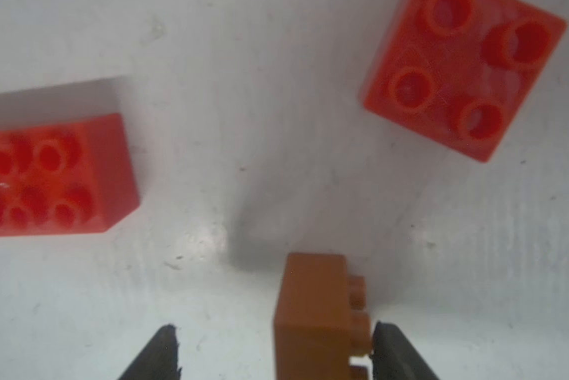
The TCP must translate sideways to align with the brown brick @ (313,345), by 10 mm right.
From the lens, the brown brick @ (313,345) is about 82 mm away.
